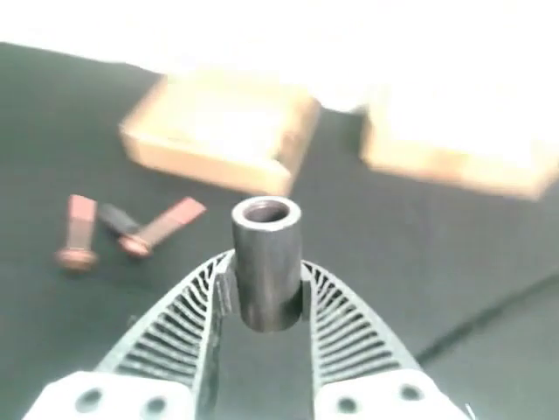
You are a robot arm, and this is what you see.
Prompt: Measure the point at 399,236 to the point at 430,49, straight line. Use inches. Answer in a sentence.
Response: A straight line from the point at 399,236 to the point at 430,49 would be 8.6 inches long.

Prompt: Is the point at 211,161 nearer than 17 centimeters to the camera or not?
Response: nope

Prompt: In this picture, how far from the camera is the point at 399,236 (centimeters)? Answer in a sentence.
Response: From the viewpoint of this photo, the point at 399,236 is 39.0 centimeters away.

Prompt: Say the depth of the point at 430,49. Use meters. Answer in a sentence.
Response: The range from the camera to the point at 430,49 is 0.442 meters.

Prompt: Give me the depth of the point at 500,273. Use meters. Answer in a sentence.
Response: Seen from the camera, the point at 500,273 lies at a depth of 0.374 meters.

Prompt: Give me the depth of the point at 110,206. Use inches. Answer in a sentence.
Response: The camera sees the point at 110,206 at a depth of 14.8 inches.

